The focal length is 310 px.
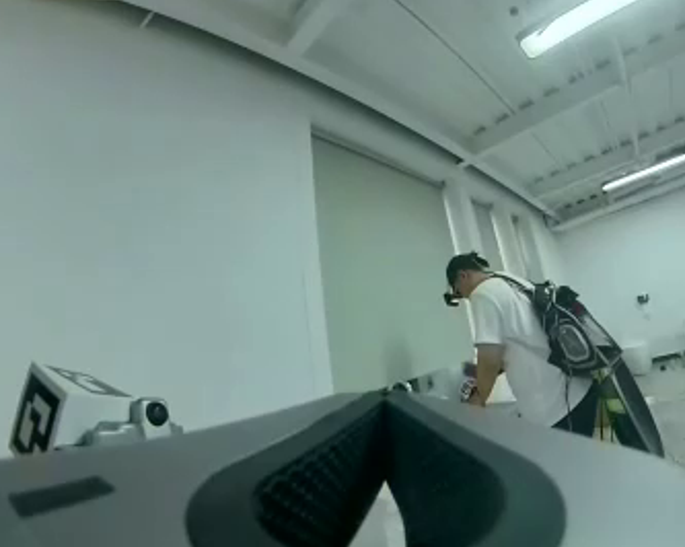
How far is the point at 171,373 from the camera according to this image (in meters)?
0.99

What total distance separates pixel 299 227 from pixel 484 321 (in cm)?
91.8

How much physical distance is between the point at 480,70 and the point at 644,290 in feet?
13.43

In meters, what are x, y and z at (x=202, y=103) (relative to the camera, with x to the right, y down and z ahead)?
(-0.665, -0.757, 1.276)

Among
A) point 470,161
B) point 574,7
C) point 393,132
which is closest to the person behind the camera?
point 574,7

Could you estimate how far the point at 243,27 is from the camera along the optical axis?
1246 mm

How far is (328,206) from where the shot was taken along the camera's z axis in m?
1.83

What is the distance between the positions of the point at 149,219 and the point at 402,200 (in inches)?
68.51

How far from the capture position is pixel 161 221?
1083mm

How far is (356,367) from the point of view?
166.8cm

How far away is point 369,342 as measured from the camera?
1.76 m

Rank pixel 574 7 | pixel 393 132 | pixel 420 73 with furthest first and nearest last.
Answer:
pixel 393 132 > pixel 420 73 > pixel 574 7

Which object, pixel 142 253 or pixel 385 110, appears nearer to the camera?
pixel 142 253

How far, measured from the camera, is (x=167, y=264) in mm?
1068

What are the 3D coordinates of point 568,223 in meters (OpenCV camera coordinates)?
(3.458, -0.727, 3.965)

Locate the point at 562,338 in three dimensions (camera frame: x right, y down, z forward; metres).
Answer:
(0.796, 0.258, 0.966)

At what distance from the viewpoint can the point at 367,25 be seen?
1.45 m

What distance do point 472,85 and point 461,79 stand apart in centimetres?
11.6

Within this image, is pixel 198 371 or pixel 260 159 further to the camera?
pixel 260 159

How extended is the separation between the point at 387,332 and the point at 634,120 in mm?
3180

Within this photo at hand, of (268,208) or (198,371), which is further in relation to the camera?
(268,208)

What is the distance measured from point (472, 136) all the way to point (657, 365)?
419.2 cm

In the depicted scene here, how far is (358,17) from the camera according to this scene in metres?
1.39
